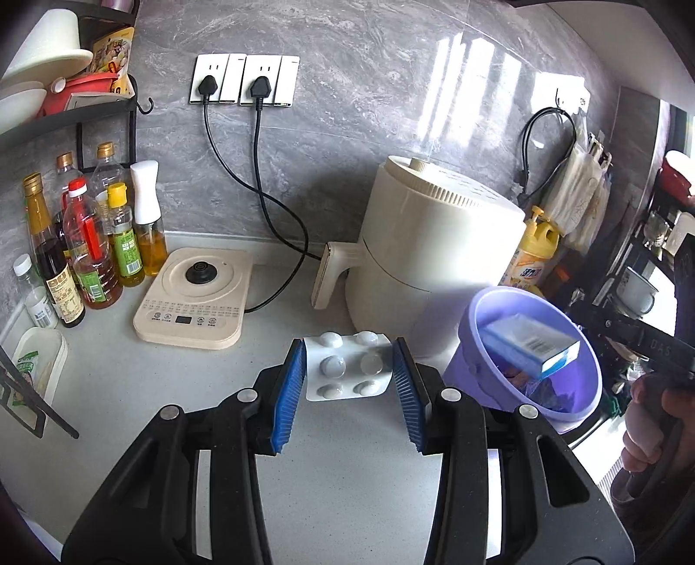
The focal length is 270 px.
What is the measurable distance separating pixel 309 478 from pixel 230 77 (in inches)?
21.93

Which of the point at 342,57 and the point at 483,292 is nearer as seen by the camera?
the point at 483,292

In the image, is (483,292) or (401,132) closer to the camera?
(483,292)

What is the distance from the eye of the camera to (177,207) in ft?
1.40

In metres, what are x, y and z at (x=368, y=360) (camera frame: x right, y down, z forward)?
(0.010, 0.038, 0.120)

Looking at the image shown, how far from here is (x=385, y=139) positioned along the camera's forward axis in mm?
422

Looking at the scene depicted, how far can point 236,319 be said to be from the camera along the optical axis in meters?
0.35

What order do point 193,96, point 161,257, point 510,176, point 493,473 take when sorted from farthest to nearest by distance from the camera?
point 510,176
point 161,257
point 193,96
point 493,473

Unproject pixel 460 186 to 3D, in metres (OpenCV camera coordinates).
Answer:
(0.143, -0.117, 0.304)

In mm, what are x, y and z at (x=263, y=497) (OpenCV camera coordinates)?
(-86, 223, 195)

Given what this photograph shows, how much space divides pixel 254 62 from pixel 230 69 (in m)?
0.04

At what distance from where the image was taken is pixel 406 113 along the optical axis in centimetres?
39.5

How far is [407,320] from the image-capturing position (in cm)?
34.2

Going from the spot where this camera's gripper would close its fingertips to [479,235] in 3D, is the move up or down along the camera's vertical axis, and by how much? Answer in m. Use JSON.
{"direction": "up", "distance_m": 0.084}

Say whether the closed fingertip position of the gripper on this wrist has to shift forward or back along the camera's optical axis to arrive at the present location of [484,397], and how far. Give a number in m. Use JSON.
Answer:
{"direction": "forward", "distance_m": 0.072}

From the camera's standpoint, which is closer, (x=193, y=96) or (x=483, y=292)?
(x=483, y=292)

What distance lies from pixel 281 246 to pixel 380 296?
0.24m

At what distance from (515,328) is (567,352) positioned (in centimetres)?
7.8

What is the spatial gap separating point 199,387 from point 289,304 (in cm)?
20.8

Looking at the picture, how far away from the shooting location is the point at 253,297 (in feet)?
1.43

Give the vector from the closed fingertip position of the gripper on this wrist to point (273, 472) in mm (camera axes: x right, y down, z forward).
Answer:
(-79, 171, 92)

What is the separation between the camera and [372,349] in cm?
12.2

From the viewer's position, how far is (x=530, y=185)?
0.50 meters

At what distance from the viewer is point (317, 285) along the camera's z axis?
0.40 meters

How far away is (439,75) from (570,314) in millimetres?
604

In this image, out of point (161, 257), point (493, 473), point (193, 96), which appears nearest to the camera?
point (493, 473)

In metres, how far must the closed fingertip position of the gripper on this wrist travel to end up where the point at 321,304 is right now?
0.28
